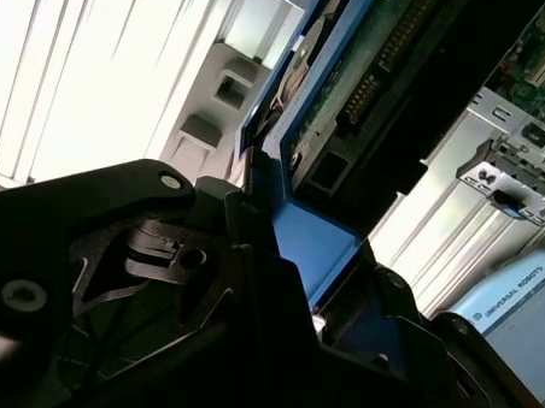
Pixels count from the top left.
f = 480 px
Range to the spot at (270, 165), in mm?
154 mm.
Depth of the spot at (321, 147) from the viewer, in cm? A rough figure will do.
Depth: 13 cm.
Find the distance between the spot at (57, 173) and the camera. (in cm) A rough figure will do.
Maybe 51 cm.
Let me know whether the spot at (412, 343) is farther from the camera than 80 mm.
Yes.
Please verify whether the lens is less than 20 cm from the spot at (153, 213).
Yes.
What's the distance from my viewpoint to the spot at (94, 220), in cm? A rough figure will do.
About 9 cm from the camera.
